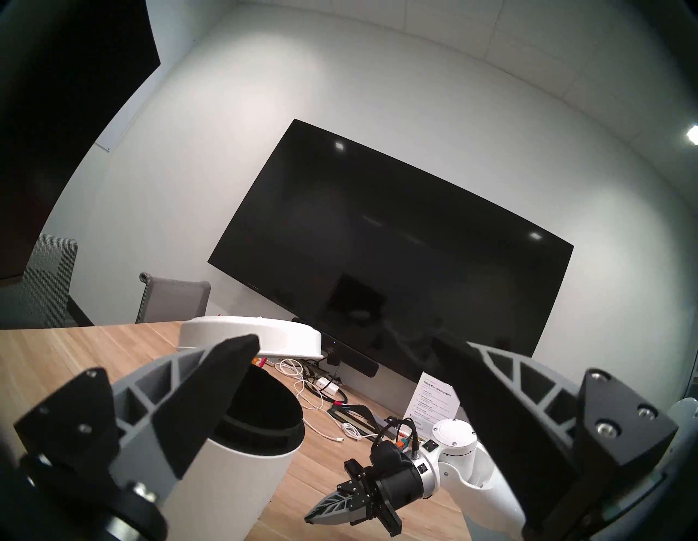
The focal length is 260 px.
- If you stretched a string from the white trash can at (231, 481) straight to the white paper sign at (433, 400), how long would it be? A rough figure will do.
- 111 cm
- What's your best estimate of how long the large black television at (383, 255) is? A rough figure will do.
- 164 cm
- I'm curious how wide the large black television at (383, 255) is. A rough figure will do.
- 95 cm
